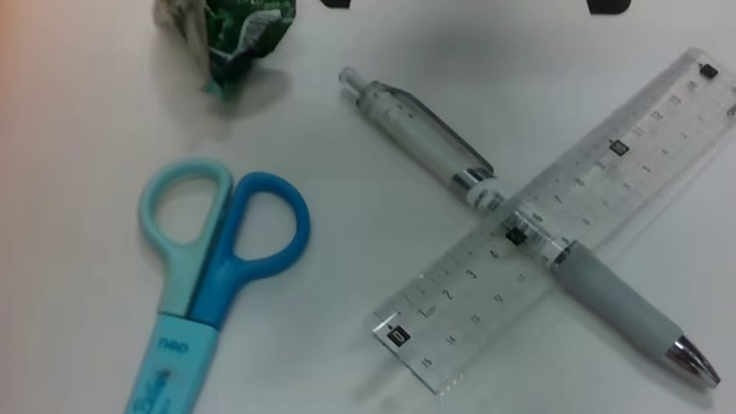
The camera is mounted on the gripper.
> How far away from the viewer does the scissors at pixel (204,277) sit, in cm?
Approx. 26.5 centimeters.
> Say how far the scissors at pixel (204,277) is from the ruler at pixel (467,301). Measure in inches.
Approx. 3.1 inches.
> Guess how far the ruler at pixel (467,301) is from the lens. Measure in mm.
Approx. 252 millimeters.
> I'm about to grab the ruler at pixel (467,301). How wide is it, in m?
Approx. 0.029 meters.
